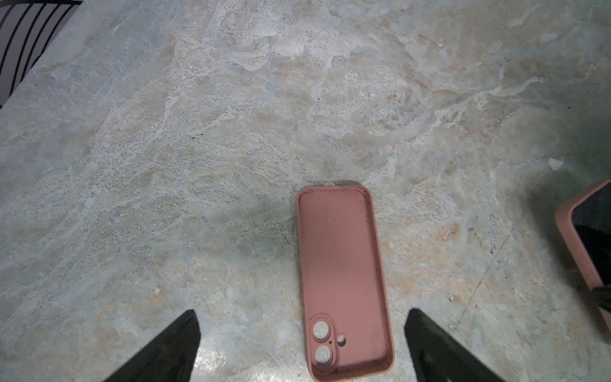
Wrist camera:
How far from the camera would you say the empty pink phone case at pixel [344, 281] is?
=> 19.4 cm
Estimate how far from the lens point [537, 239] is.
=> 22.7 cm
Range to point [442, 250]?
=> 21.3 cm
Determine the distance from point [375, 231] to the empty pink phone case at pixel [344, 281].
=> 5.1 cm
